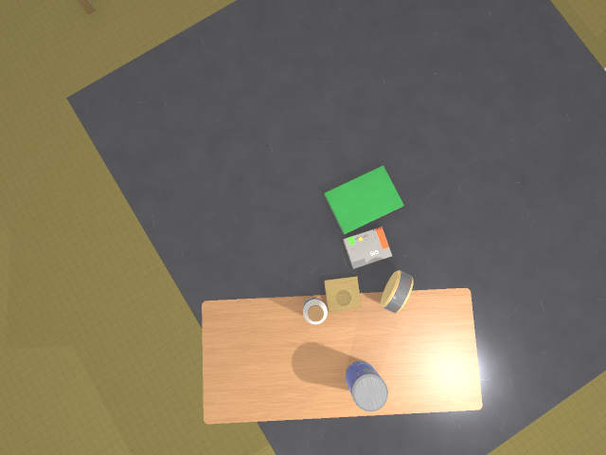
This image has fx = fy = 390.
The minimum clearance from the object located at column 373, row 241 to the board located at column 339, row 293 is 0.7 inches.
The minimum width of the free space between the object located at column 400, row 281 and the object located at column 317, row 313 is 4.5 inches.
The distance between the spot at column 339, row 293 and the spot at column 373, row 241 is 5.3 inches.
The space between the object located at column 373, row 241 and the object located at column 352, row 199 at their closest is 0.4 inches.
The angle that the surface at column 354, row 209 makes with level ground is 0°.
